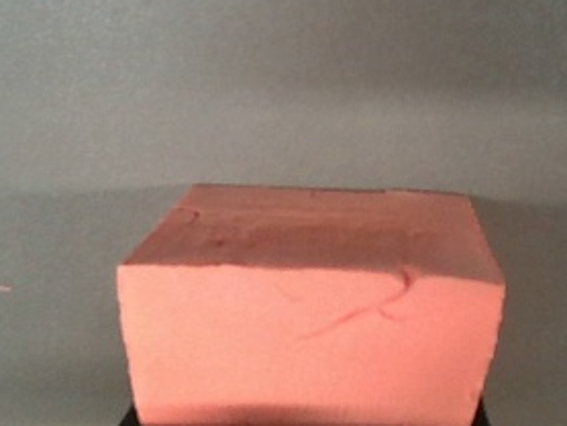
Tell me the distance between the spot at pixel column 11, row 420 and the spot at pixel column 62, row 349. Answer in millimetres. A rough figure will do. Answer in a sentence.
The distance is about 24 mm.
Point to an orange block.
column 311, row 327
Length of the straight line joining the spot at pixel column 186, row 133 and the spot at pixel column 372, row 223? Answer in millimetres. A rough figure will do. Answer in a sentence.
It's about 49 mm.
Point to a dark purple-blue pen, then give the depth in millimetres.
I can't answer that: there isn't a dark purple-blue pen in the photo.
